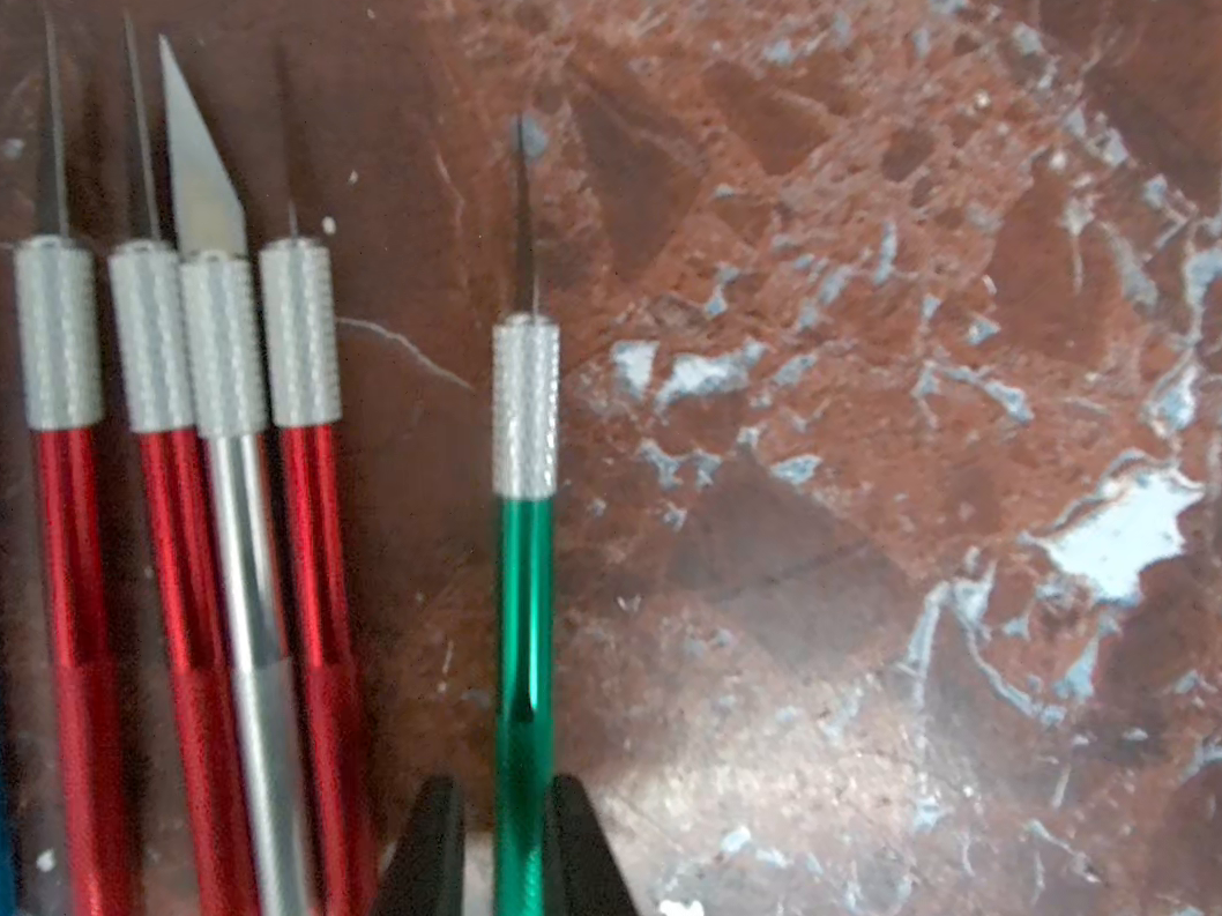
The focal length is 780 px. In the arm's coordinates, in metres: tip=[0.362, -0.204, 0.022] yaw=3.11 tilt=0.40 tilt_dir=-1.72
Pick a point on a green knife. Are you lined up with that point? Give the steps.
Green knife: pixel (527, 602)
Where the gripper would land: (499, 788)
Error right in the image ~ 0.004 m
Error up in the image ~ 0.024 m
Image right, in the arm's axes = (cos(yaw), sin(yaw)) = (cos(3.11), sin(3.11)) = (-1.000, 0.032)
Image up, in the arm's axes = (-sin(yaw), cos(yaw)) = (-0.032, -1.000)
Move = error right * image right + error up * image up = 0.004 * (-1.000, 0.032) + 0.024 * (-0.032, -1.000) = (-0.005, -0.024) m
Goal = tip + move = (0.362, -0.204) + (-0.005, -0.024) = (0.357, -0.228) m
Distance to move = sqrt((-0.005)**2 + (-0.024)**2) = 0.025 m
Lined up (within 0.02 m)? 0.025 >= 0.02, so no
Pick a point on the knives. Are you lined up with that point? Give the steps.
Knives: pixel (76, 585)
Where the gripper would land: (499, 788)
Error right in the image ~ -0.051 m
Error up in the image ~ 0.027 m
Image right, in the arm's axes = (cos(yaw), sin(yaw)) = (cos(3.11), sin(3.11)) = (-1.000, 0.032)
Image up, in the arm's axes = (-sin(yaw), cos(yaw)) = (-0.032, -1.000)
Move = error right * image right + error up * image up = -0.051 * (-1.000, 0.032) + 0.027 * (-0.032, -1.000) = (0.050, -0.029) m
Goal = tip + move = (0.362, -0.204) + (0.050, -0.029) = (0.412, -0.233) m
Distance to move = sqrt(0.050**2 + (-0.029)**2) = 0.058 m
Lined up (within 0.02 m)? 0.058 >= 0.02, so no
